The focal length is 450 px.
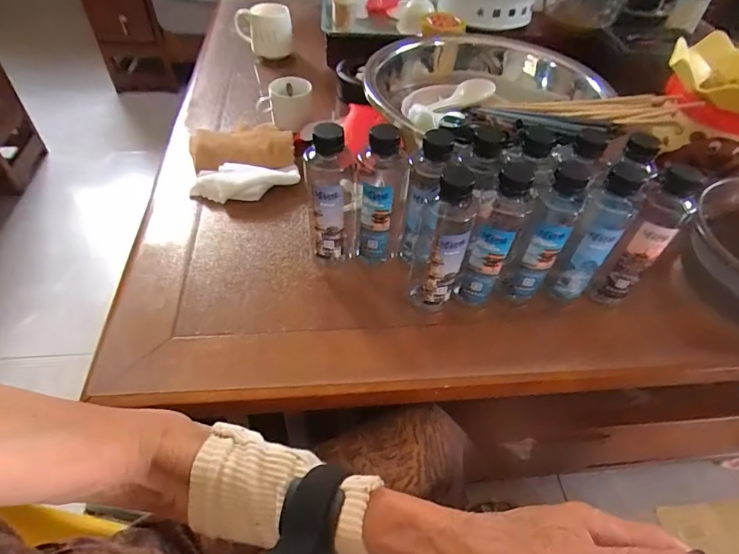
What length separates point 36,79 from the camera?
6.685ft

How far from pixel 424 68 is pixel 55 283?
114.4 cm

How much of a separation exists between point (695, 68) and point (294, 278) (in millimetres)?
649

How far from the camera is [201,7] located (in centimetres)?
153.2

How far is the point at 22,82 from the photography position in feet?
6.70

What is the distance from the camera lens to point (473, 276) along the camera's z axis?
49.7 centimetres

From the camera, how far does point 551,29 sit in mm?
1016

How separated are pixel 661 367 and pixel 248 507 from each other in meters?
0.47

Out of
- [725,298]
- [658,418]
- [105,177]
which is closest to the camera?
[725,298]

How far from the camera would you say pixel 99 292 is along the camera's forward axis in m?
1.27

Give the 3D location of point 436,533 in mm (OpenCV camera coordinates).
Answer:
(37, 139, 242)

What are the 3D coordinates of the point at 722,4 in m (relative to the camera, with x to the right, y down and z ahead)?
(1.605, -1.239, 2.029)

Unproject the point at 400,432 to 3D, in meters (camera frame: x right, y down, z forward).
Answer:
(0.033, 0.166, 0.477)

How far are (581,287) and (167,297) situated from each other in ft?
1.60

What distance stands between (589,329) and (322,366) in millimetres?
317

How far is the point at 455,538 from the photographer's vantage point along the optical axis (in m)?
0.24

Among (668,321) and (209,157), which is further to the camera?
(209,157)

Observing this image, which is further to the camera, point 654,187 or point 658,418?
point 658,418

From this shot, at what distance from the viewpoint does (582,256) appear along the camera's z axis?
0.49 m

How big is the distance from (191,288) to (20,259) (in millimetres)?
1022

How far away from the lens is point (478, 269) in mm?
487

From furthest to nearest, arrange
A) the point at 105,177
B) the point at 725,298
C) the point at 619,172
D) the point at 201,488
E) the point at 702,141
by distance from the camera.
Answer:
the point at 105,177 > the point at 702,141 > the point at 725,298 > the point at 619,172 > the point at 201,488
